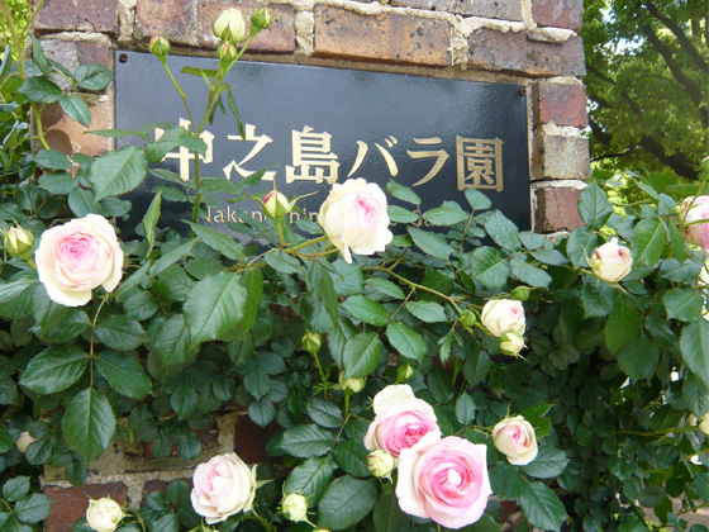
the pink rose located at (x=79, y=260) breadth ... 8.8cm.
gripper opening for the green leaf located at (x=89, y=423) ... 5.3cm.
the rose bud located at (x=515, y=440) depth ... 84.2cm.
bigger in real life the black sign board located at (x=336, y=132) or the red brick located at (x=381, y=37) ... The black sign board.
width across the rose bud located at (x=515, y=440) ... 4.6cm.
